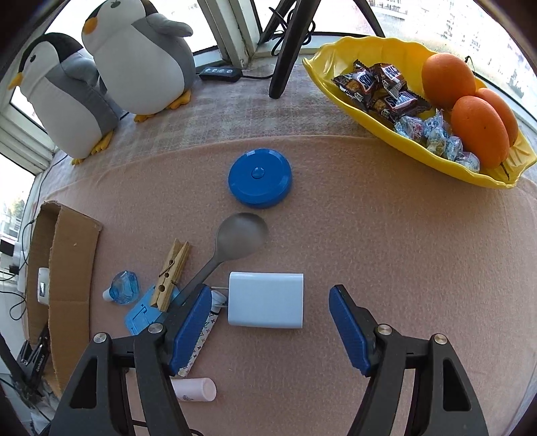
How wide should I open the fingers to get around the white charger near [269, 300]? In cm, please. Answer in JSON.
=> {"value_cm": 4.6}
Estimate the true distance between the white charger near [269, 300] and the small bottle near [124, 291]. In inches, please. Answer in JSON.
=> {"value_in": 5.5}
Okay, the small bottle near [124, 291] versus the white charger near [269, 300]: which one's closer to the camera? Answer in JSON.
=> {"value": "white charger"}
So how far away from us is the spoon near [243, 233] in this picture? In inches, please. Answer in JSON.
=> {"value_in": 5.9}
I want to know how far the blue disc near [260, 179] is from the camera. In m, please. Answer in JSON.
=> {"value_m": 0.152}
